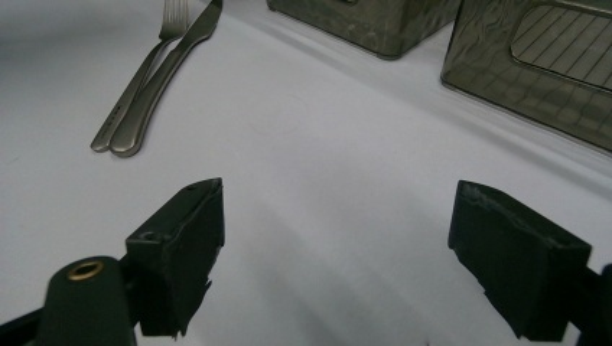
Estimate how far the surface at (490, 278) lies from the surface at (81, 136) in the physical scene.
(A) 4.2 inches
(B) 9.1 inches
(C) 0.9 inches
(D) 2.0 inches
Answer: B
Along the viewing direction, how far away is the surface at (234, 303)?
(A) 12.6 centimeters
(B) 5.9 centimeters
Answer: A
